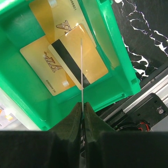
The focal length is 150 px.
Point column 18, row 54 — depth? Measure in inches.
7.6 inches
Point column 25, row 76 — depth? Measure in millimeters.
181 millimeters
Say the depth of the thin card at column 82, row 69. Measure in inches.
8.7 inches
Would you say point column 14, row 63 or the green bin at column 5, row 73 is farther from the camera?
Point column 14, row 63
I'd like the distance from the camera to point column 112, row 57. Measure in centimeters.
18.3 centimeters
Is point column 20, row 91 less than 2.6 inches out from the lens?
No
